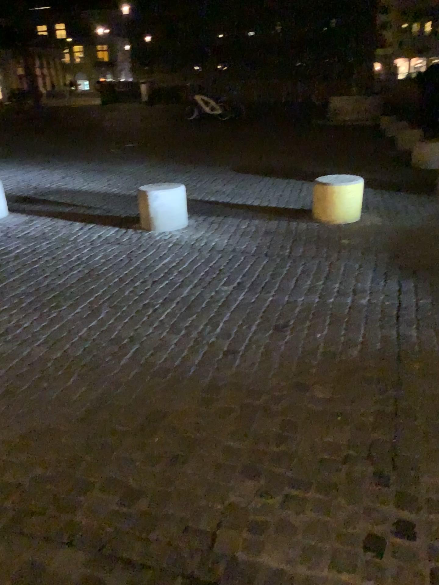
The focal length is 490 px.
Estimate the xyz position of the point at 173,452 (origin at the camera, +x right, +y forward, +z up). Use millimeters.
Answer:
(-185, 2006, -688)

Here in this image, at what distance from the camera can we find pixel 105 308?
3303 millimetres

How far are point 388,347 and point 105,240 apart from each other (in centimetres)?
313

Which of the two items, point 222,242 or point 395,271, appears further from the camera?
point 222,242

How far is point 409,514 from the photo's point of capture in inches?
66.5

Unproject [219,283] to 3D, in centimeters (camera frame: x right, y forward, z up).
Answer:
(1, 367, 2)

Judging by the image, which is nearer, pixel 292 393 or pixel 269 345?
pixel 292 393

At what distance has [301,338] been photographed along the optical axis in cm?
284

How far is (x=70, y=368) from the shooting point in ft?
8.59

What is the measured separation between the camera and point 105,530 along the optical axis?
1.68 m

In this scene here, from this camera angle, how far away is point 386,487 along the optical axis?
1.80 meters

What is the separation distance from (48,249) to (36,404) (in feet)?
8.41

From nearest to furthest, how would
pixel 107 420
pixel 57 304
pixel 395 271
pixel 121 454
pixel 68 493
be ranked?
pixel 68 493, pixel 121 454, pixel 107 420, pixel 57 304, pixel 395 271

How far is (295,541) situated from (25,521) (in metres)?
0.95

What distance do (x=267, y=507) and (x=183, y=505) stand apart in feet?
1.00

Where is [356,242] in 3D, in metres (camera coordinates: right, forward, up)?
(1.32, 4.63, 0.42)

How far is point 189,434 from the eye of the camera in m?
2.11

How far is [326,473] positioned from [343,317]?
4.46 feet

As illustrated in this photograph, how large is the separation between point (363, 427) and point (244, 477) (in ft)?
1.95

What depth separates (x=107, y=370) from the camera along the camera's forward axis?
8.49 ft

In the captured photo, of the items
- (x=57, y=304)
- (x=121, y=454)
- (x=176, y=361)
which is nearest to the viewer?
(x=121, y=454)

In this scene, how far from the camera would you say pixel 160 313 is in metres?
3.21

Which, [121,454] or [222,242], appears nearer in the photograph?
[121,454]
